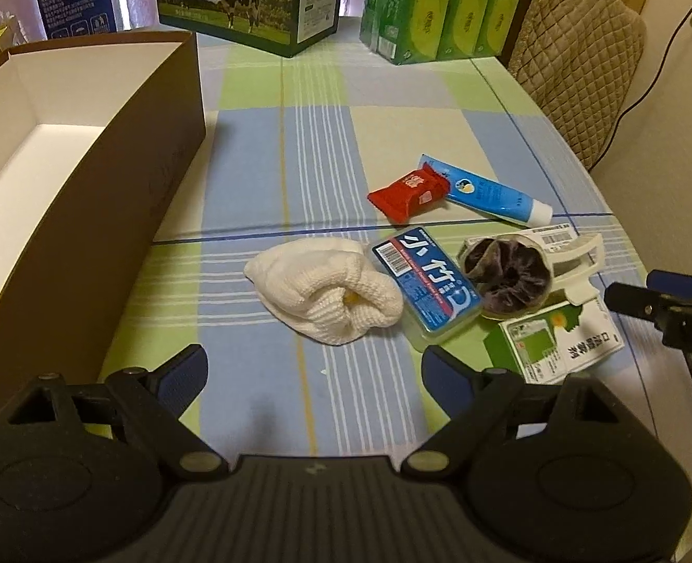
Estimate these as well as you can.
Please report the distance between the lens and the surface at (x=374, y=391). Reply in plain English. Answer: The surface at (x=374, y=391) sits about 25.2 cm away.
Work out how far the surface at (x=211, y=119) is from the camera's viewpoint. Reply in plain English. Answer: Around 37.1 cm.
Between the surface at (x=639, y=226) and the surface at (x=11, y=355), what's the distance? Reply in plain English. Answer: ~110.6 cm
